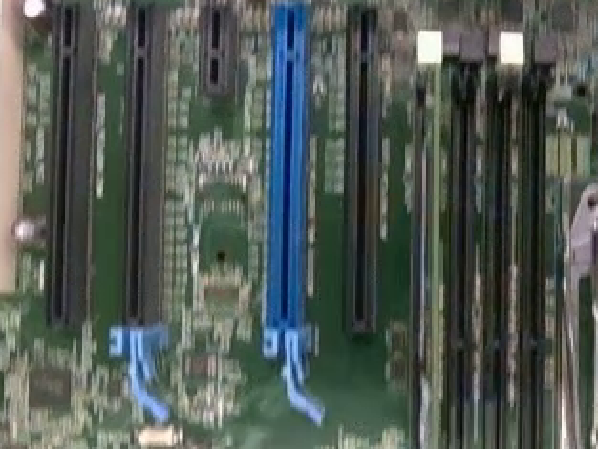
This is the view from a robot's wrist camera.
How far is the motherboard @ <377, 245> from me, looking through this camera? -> 21.7cm
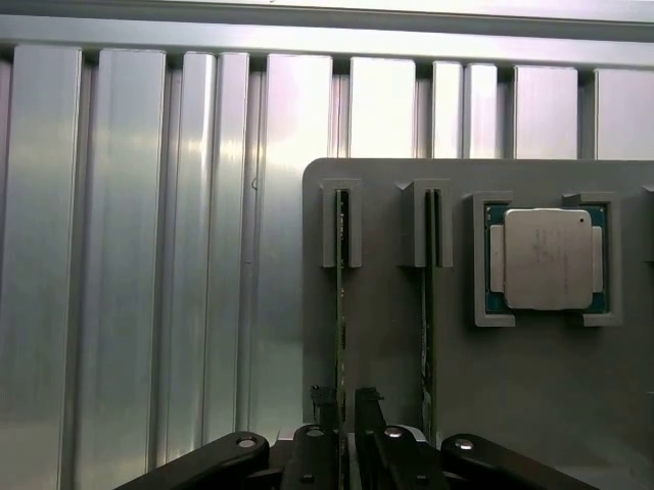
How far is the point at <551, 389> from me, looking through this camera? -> 18.1cm
